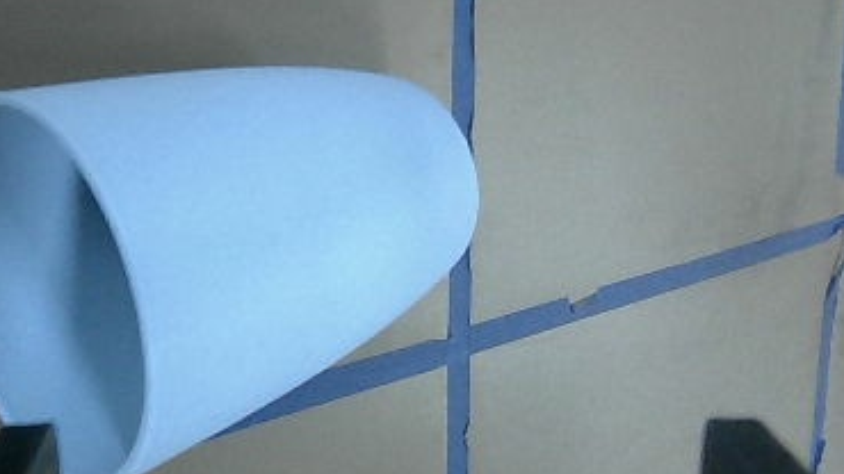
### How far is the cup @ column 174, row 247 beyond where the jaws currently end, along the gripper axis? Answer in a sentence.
The forward offset of the cup @ column 174, row 247 from the gripper's fingertips along the tool axis is 2.7 cm.

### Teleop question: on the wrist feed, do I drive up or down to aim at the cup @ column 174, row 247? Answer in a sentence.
Aiming the end effector at the cup @ column 174, row 247 requires, in the camera image, a move up.

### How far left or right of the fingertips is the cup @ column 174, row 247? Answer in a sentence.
The side-to-side move that centers the gripper on the cup @ column 174, row 247 is 3.4 cm left.

